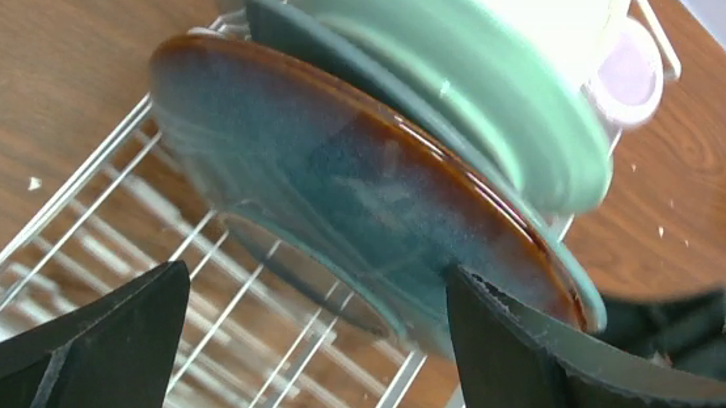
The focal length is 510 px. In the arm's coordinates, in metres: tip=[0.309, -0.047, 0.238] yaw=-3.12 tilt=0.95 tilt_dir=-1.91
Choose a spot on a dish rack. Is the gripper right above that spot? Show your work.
Dish rack: at (281, 403)
Spot straight below the gripper: (180, 234)
Gap right in the image ≈ 0.075 m
Gap up in the image ≈ -0.129 m
Image right, in the arm's axes = (cos(yaw), sin(yaw)) = (cos(-3.12), sin(-3.12)) = (-1.000, -0.022)
Image up, in the arm's axes = (-sin(yaw), cos(yaw)) = (0.022, -1.000)
Move = gap right × image right + gap up × image up = 0.075 × (-1.000, -0.022) + (-0.129) × (0.022, -1.000) = (-0.078, 0.127) m
Target = tip + move = (0.309, -0.047) + (-0.078, 0.127) = (0.231, 0.080) m
Length of the move = √((-0.078)² + 0.127²) = 0.149 m
Lined up (within 0.02 m)? 0.149 ≥ 0.02, so no
